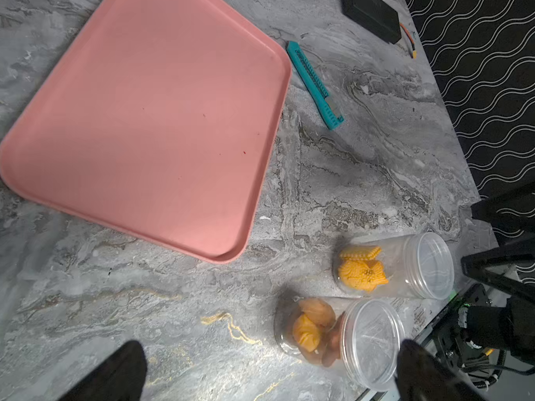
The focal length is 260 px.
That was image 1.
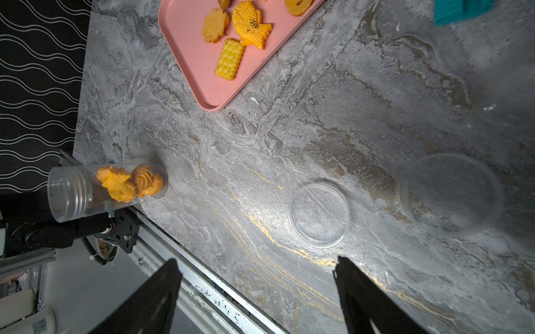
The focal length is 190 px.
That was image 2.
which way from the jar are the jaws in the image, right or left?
right
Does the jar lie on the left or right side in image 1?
right
